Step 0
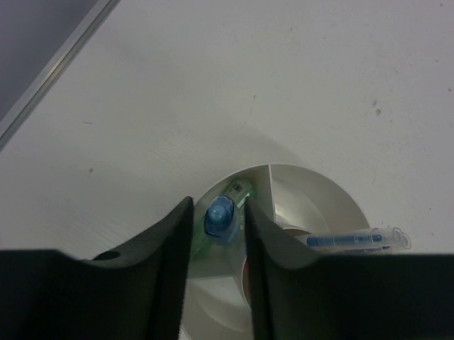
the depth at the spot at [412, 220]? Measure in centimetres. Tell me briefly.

Estimated at 30.1 centimeters.

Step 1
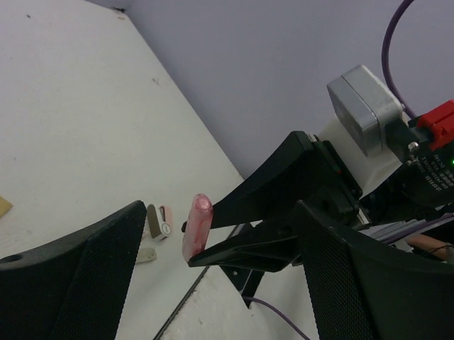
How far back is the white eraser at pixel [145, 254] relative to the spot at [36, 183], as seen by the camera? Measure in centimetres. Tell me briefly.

Something like 6.4 centimeters.

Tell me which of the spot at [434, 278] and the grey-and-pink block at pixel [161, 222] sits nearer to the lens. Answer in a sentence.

The nearer one is the spot at [434, 278].

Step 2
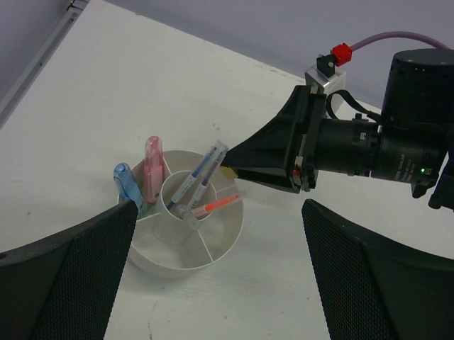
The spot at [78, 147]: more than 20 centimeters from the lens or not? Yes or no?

Yes

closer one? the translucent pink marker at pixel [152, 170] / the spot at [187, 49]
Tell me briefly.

The translucent pink marker at pixel [152, 170], I think.

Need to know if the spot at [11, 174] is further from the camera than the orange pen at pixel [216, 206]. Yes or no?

Yes

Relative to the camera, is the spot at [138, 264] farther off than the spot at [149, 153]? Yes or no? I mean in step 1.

No

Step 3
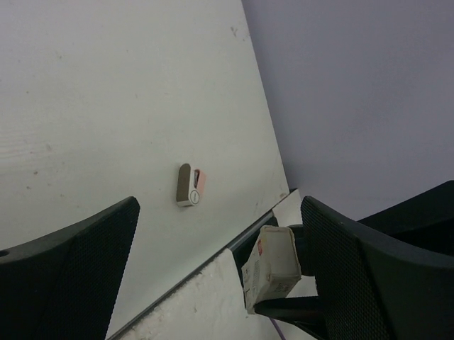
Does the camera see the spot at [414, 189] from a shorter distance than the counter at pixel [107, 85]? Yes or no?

No

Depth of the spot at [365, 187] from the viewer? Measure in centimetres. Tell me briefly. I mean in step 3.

Roughly 72.5 centimeters.

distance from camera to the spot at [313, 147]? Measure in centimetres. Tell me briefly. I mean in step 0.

Roughly 29.9 centimeters.

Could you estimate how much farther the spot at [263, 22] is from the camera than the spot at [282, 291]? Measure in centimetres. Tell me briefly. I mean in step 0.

Roughly 24.9 centimeters.

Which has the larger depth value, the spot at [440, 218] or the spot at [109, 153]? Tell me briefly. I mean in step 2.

Farther: the spot at [440, 218]

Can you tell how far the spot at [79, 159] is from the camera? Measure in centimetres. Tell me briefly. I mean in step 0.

Looks like 27.2 centimeters.

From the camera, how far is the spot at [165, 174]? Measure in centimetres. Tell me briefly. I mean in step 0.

Somewhere near 27.9 centimeters.

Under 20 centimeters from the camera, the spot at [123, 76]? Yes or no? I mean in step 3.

No

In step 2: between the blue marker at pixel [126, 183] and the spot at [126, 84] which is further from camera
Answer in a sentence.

The spot at [126, 84] is farther.

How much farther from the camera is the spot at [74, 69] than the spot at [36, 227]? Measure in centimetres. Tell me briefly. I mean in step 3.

by 5.9 centimeters

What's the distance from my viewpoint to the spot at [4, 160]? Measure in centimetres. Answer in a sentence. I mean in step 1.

The camera is 35.3 centimeters from the spot at [4, 160].

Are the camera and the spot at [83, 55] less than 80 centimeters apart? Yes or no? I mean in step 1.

Yes

